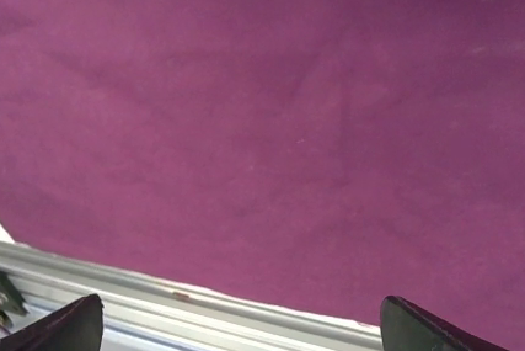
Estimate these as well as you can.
How much do the fingers need to go left or right to get in line with the cloth at pixel (x=326, y=128) in millimeters? Roughly is fine. Spell it out.
right by thirty-seven millimetres
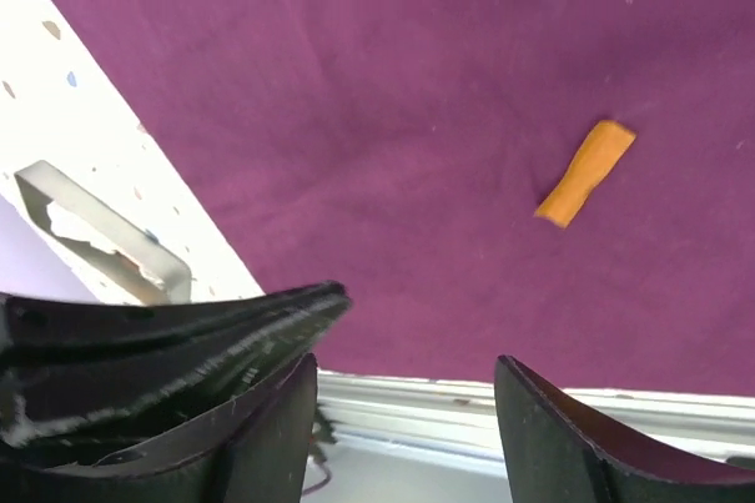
How much do the fingers need to go left or right to get in line with the cloth at pixel (x=376, y=146) in millimeters? Roughly is fine. Spell it out.
left by nineteen millimetres
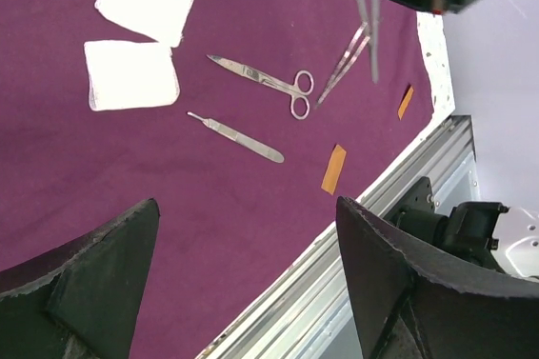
How much do the fingers need to go left or right to get in line with the small white gauze square at pixel (x=131, y=75) in millimeters? Roughly is fine. Spell it out.
left by ninety-two millimetres
